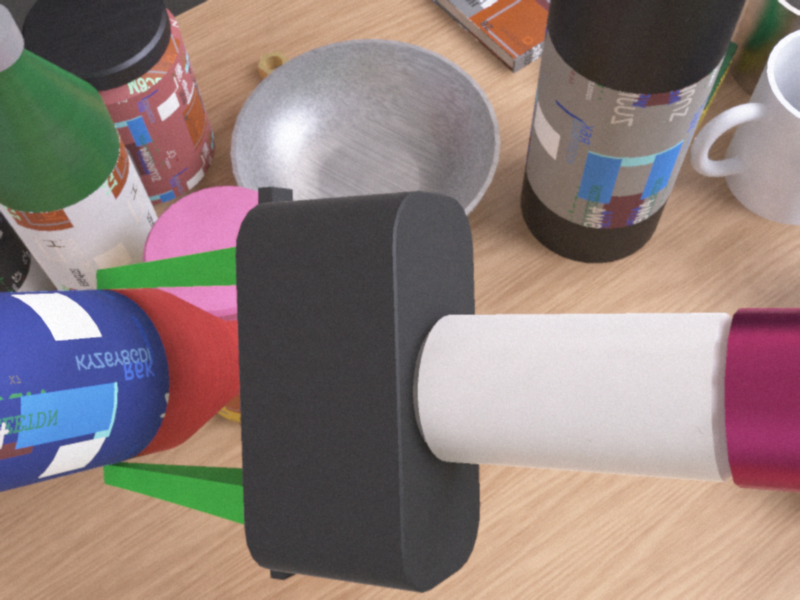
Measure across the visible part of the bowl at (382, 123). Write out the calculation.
Real span: about 16.1 cm
Edges: (240, 111), (499, 133)
Apparent span = sqrt((499 - 240)^2 + (133 - 111)^2) = 260 px
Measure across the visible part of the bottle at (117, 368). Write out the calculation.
Real span: about 5.7 cm
Edges: (115, 289), (120, 461)
Apparent span = sqrt((120 - 115)^2 + (461 - 289)^2) = 172 px
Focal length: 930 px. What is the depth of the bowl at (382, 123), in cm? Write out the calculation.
Depth = focal length * real span / apparent span = 930 * 16.1 / 260 = 57.6 cm
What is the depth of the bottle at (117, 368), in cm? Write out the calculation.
Depth = focal length * real span / apparent span = 930 * 5.7 / 172 = 30.8 cm
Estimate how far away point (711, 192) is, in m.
0.593
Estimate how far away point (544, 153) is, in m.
0.512
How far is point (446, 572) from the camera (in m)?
0.260
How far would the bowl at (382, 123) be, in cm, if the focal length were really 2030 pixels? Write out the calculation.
Depth = focal length * real span / apparent span = 2030 * 16.1 / 260 = 125.7 cm
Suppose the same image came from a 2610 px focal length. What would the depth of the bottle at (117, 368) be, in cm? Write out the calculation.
Depth = focal length * real span / apparent span = 2610 * 5.7 / 172 = 86.5 cm
